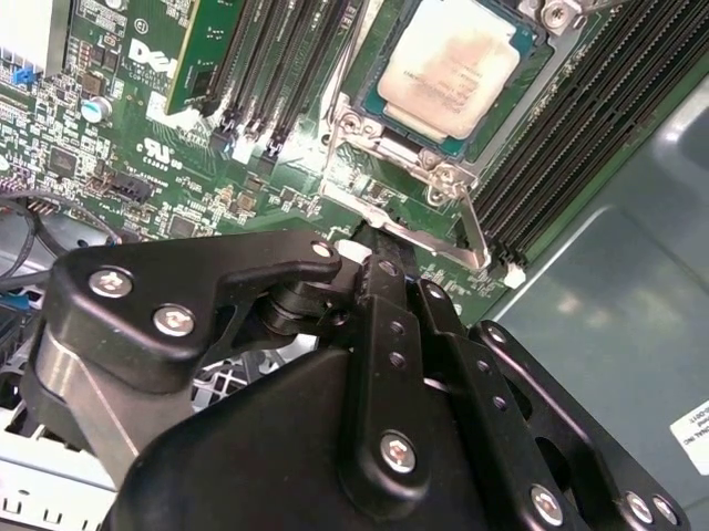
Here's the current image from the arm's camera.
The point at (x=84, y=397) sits 6.6 cm from the camera.
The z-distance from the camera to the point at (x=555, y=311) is 19.7 cm.
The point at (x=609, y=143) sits 18.3 cm from the camera.
